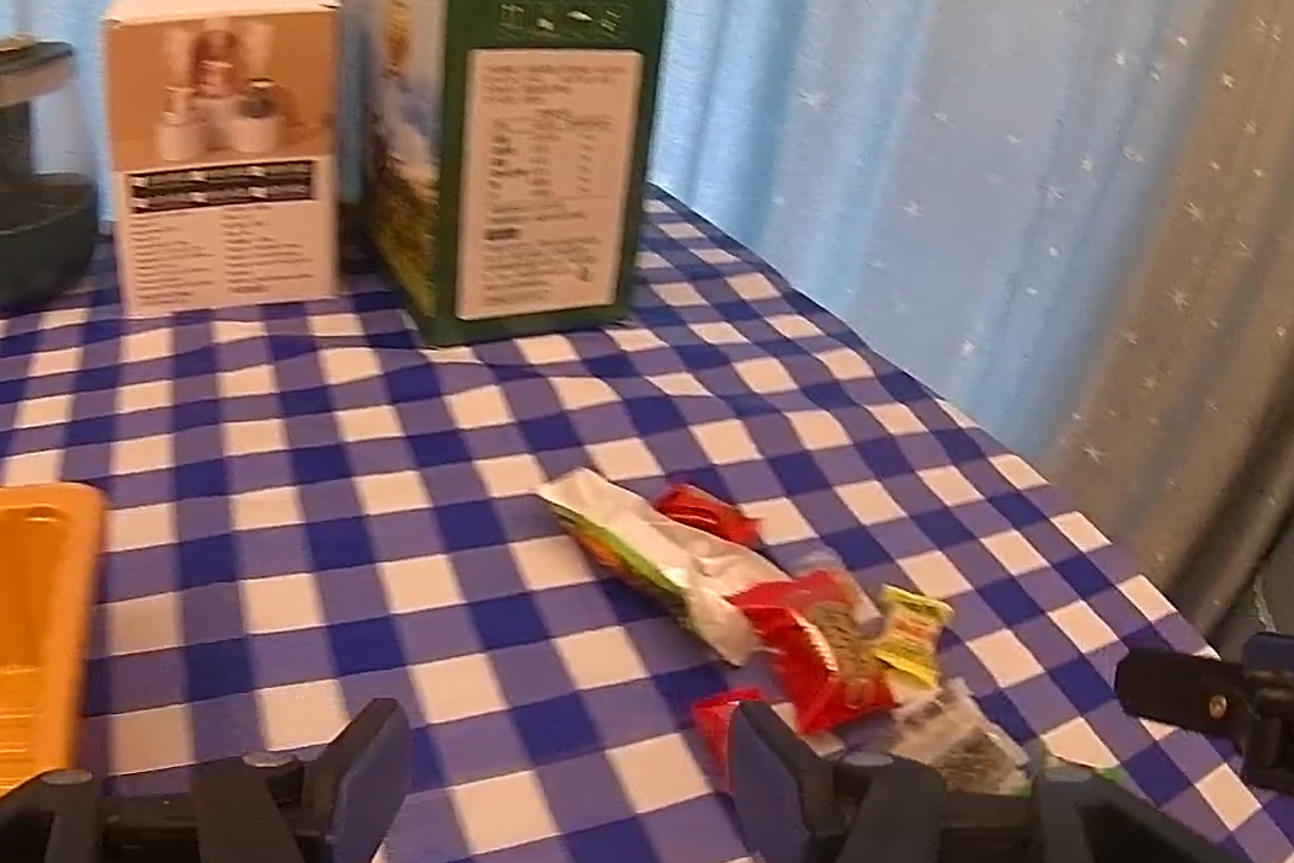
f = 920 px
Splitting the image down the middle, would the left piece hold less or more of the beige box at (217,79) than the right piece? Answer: more
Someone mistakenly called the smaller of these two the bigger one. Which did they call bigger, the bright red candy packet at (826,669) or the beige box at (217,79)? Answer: the bright red candy packet
